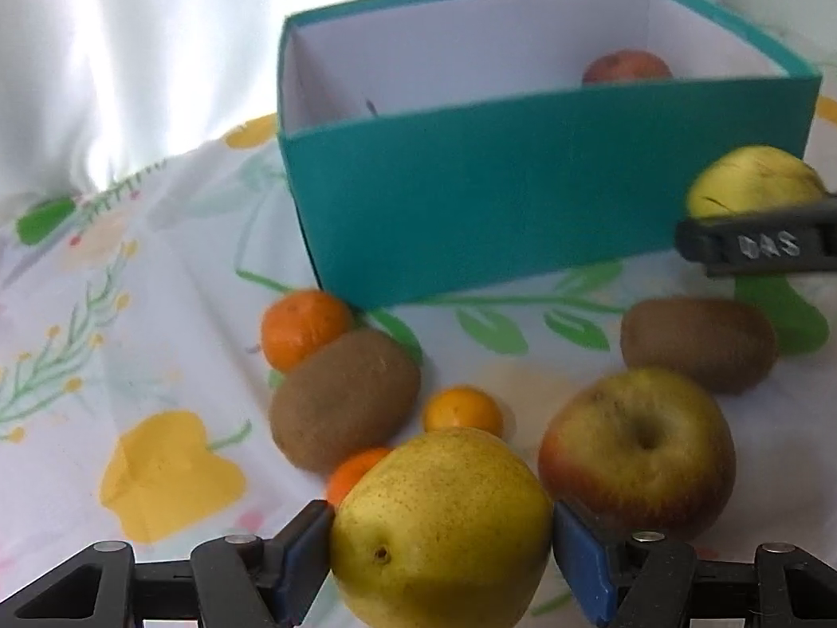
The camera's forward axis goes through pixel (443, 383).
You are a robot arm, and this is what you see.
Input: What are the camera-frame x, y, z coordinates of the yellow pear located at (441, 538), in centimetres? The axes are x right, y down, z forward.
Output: [0.0, 3.5, 11.7]
